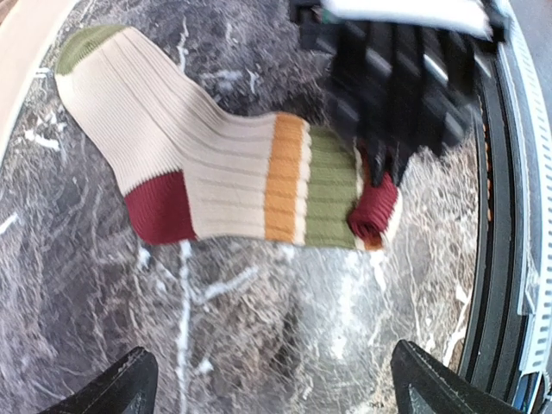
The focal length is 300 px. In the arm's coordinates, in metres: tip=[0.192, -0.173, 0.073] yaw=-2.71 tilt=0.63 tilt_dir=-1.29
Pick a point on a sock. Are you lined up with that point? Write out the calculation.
Sock: at (202, 172)
Going straight down, the gripper lands at: (262, 328)
Error right in the image: about -0.034 m
Error up in the image: about 0.088 m
Image right, in the arm's axes = (cos(yaw), sin(yaw)) = (cos(-2.71), sin(-2.71)) = (-0.908, -0.418)
Image up, in the arm's axes = (-sin(yaw), cos(yaw)) = (0.418, -0.908)
Move = error right * image right + error up * image up = -0.034 * (-0.908, -0.418) + 0.088 * (0.418, -0.908) = (0.068, -0.066) m
Goal = tip + move = (0.192, -0.173) + (0.068, -0.066) = (0.260, -0.239) m
Distance to move = sqrt(0.068^2 + (-0.066)^2) = 0.095 m
Lined up (within 0.02 m)? 0.095 >= 0.02, so no
